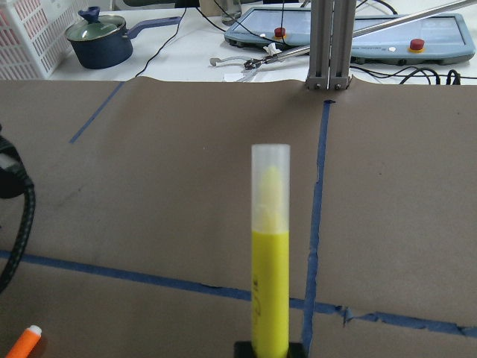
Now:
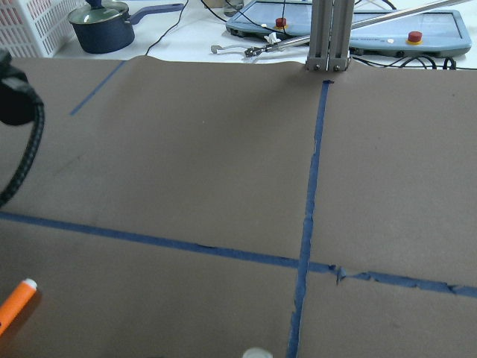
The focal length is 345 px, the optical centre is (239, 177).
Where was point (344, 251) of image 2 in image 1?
[350, 290]
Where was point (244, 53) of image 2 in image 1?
[243, 65]
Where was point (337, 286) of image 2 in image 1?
[344, 329]
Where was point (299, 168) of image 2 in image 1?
[302, 197]
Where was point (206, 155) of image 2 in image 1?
[207, 184]
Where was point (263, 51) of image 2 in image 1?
[263, 63]
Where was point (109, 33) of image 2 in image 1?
[108, 48]
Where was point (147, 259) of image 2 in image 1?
[151, 302]
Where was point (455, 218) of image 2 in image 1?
[463, 251]
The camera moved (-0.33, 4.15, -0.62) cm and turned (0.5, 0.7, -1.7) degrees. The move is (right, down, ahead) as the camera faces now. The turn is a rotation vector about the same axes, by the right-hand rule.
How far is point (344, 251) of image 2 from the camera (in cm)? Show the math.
Match in image 1: (350, 290)
Lens distortion: small
Without the rotation = (350, 290) rotated by (-0.5, -0.7, 1.7) degrees = (342, 296)
Disparity in y = 296 − 251 = 45 px
Pixels from centre = 296 − 177 = 119 px
Depth = (focal length × move down − pixels from centre × move ahead) ÷ disparity = (345 × 4.15 − 119 × (-0.62)) ÷ 45 = (1431.75 − (-73.78)) ÷ 45 = 1505.53 ÷ 45 = 33.5 cm
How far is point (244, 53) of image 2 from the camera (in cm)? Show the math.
Match in image 1: (243, 65)
Lens distortion: small
Without the rotation = (243, 65) rotated by (-0.5, -0.7, 1.7) degrees = (242, 68)
Disparity in y = 68 − 53 = 15 px
Pixels from centre = 68 − 177 = -109 px
Depth = (focal length × move down − pixels from centre × move ahead) ÷ disparity = (345 × 4.15 − (-109) × (-0.62)) ÷ 15 = (1431.75 − 67.58) ÷ 15 = 1364.17 ÷ 15 = 90.9 cm
